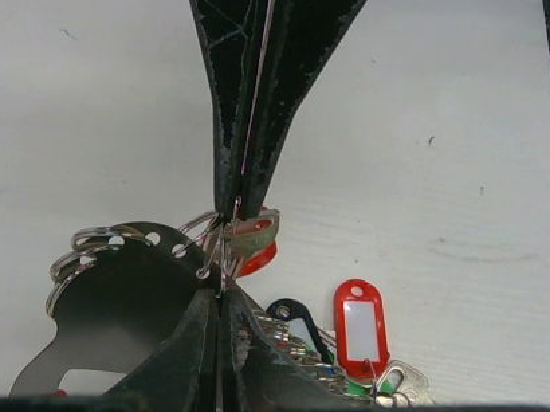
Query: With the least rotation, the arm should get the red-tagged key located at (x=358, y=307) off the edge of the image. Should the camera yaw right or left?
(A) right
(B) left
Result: B
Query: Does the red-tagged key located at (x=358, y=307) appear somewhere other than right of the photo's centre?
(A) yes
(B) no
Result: B
